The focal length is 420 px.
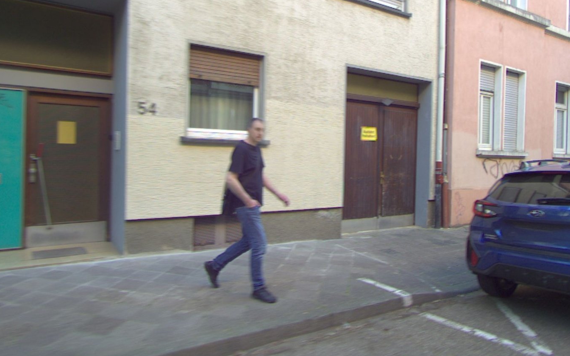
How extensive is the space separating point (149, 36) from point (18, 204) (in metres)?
2.73

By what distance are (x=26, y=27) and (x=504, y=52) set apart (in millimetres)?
9745

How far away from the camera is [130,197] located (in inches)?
212

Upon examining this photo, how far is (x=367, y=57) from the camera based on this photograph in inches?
296

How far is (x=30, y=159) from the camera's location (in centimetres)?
553

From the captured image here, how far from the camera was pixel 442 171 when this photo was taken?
8.81 meters

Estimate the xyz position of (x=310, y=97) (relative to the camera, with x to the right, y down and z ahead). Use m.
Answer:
(0.42, -1.29, 6.89)

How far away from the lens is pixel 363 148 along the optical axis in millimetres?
8069

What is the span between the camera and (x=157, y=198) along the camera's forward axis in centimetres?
557

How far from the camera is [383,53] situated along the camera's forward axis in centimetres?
777

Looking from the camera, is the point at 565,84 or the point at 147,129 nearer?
the point at 147,129

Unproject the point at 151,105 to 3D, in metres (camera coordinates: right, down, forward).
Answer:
(-1.77, -0.92, 5.44)

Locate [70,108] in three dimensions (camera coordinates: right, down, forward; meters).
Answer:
(-3.02, -0.94, 5.78)

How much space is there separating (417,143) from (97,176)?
6.28 meters

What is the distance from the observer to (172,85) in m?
5.58

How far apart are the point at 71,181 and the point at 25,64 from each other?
1.60m

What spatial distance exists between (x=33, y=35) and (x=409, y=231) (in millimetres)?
6709

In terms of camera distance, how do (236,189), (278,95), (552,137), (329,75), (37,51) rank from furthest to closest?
(552,137) > (329,75) > (278,95) > (37,51) > (236,189)

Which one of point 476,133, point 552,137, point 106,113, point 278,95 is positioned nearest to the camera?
point 106,113

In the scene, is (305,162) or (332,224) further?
(332,224)

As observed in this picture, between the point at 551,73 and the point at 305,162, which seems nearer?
the point at 305,162

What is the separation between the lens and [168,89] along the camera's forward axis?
5561mm

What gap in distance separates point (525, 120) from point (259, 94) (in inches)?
302
